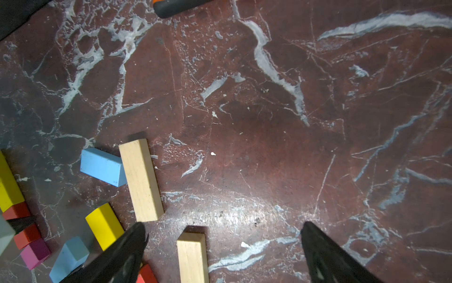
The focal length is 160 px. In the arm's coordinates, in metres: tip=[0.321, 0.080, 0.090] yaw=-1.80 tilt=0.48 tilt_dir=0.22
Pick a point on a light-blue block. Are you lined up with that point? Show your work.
Light-blue block: at (101, 164)
Going straight down, the gripper lands at: (239, 186)
Offset right in the image ≈ -0.169 m
Offset up in the image ≈ 0.017 m
Image right, in the arm's axes = (cos(yaw), sin(yaw)) = (cos(-1.80), sin(-1.80)) = (-0.227, -0.974)
Image up, in the arm's axes = (-sin(yaw), cos(yaw)) = (0.974, -0.227)
Move = offset right · image right + offset up · image up = -0.169 · (-0.227, -0.974) + 0.017 · (0.974, -0.227) = (0.055, 0.161) m
Target = tip + move = (0.321, 0.080) + (0.055, 0.161) = (0.376, 0.241) m
Length of the move = √(0.055² + 0.161²) = 0.170 m
Lined up (within 0.02 m)? 0.170 ≥ 0.02, so no
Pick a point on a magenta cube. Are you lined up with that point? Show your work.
Magenta cube: at (35, 254)
Going straight down, the gripper lands at: (239, 186)
Offset right in the image ≈ -0.307 m
Offset up in the image ≈ -0.119 m
Image right, in the arm's axes = (cos(yaw), sin(yaw)) = (cos(-1.80), sin(-1.80)) = (-0.227, -0.974)
Image up, in the arm's axes = (-sin(yaw), cos(yaw)) = (0.974, -0.227)
Move = offset right · image right + offset up · image up = -0.307 · (-0.227, -0.974) + (-0.119) · (0.974, -0.227) = (-0.046, 0.326) m
Target = tip + move = (0.321, 0.080) + (-0.046, 0.326) = (0.275, 0.406) m
Length of the move = √((-0.046)² + 0.326²) = 0.329 m
Lined up (within 0.02 m)? 0.329 ≥ 0.02, so no
